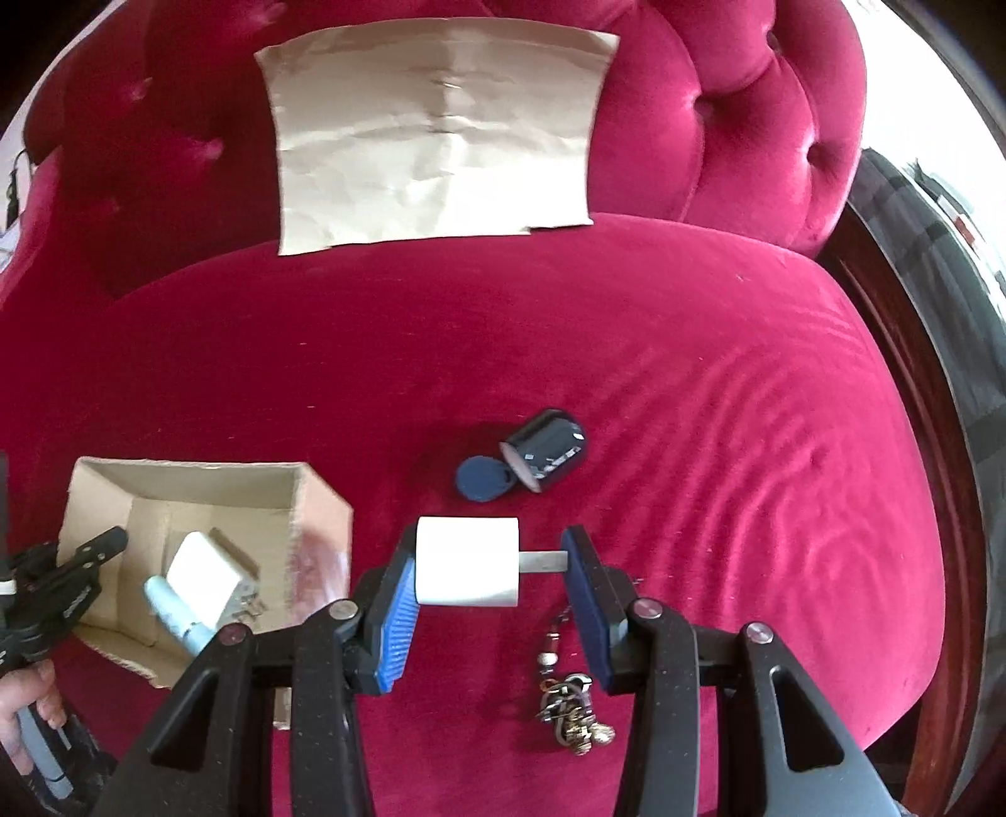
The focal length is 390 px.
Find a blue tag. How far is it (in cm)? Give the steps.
Location: (481, 478)
Opposite edges: (466, 459), (498, 498)
Size in the image = sqrt((498 - 466)^2 + (498 - 459)^2) = 50 px
Real size: about 2.9 cm
Depth = focal length * real size / size in the image = 390 * 2.9 / 50 = 22.6 cm
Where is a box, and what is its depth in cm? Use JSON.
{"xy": [188, 478], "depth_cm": 16.8}
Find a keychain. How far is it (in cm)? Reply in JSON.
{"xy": [565, 703], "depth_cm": 16.6}
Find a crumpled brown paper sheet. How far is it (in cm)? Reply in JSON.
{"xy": [440, 139], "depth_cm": 28.4}
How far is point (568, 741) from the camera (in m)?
0.15
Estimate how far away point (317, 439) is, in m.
0.23
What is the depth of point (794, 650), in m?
0.18
